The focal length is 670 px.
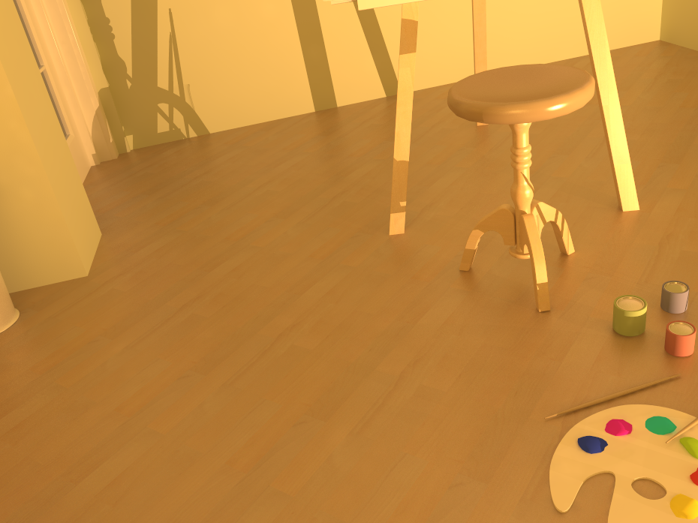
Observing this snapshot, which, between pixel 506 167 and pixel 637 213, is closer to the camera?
pixel 637 213

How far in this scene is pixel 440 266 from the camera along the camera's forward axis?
2002 millimetres

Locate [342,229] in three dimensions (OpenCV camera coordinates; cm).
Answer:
(-2, -11, 231)

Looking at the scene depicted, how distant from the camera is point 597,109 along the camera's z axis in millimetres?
2954

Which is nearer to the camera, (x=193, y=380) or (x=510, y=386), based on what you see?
(x=510, y=386)

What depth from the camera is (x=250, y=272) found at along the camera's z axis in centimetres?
215

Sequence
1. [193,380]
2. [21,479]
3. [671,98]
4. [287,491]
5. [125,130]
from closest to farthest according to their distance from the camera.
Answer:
[287,491]
[21,479]
[193,380]
[671,98]
[125,130]

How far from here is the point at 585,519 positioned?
1.17 metres

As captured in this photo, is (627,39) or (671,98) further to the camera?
(627,39)

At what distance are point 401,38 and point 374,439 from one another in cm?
121

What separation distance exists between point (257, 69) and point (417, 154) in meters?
1.13

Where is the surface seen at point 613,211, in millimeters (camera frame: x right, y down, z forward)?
(842, -158, 2127)

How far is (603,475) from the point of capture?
1.25 meters

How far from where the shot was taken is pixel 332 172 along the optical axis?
2793 mm

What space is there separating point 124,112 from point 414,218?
1896 millimetres

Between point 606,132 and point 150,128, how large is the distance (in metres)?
2.36

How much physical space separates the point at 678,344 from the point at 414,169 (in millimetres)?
1404

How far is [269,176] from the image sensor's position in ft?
9.42

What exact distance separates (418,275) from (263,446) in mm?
745

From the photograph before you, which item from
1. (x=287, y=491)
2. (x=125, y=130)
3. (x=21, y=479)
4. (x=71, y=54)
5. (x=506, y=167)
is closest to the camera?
(x=287, y=491)

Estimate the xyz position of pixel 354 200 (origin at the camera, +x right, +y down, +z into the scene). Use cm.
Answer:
(2, -23, 251)

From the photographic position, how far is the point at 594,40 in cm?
196

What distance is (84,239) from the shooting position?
7.77 ft
